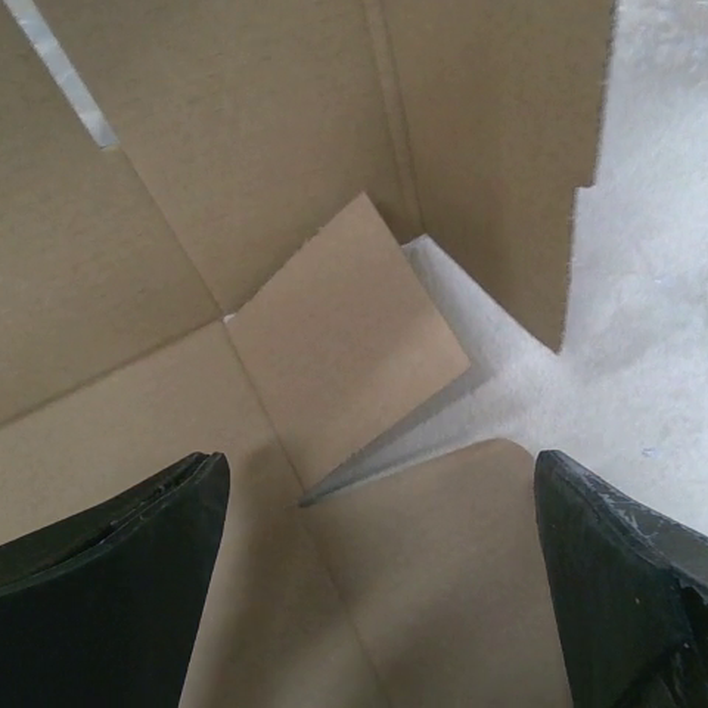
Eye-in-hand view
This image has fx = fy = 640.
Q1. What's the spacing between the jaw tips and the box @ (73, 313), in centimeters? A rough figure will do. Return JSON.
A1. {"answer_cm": 9}

